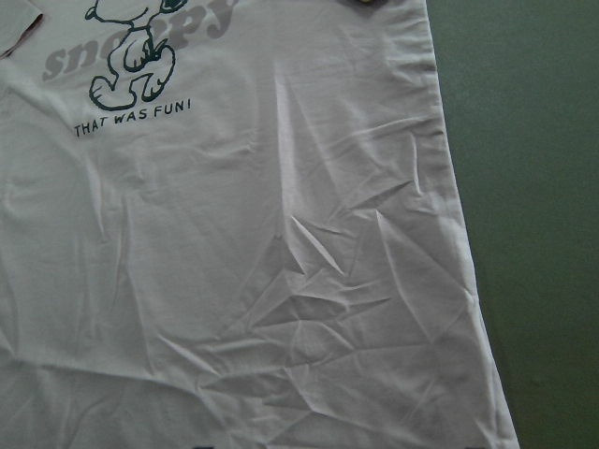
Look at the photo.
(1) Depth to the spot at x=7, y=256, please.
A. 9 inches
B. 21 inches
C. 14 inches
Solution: C
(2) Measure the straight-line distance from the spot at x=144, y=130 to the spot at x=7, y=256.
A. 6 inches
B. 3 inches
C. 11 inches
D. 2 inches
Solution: A
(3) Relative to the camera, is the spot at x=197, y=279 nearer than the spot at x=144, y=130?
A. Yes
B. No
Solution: A
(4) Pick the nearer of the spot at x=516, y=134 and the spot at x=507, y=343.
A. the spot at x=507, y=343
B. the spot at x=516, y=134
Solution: A
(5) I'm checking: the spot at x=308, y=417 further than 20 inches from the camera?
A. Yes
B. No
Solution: B
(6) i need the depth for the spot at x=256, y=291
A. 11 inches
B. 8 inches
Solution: A
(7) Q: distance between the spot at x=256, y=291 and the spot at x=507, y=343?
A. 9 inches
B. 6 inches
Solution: B
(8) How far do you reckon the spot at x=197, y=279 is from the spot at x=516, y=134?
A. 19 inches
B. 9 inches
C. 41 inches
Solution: B
